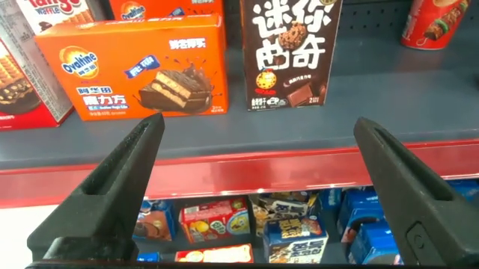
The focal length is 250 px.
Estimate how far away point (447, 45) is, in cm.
40.7
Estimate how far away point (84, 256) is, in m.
0.063
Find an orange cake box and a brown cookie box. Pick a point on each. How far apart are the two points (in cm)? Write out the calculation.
Orange cake box: at (135, 67), depth ≈ 25.1 cm
Brown cookie box: at (291, 52), depth ≈ 24.3 cm
Offset in the image plane ≈ 15.9 cm
Depth offset = 25.1 - 24.3 = 0.8 cm
Straight-line distance = sqrt(offset in the image plane^2 + depth offset^2) = sqrt(15.9^2 + 0.8^2) = 15.9 cm
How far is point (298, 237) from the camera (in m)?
0.435
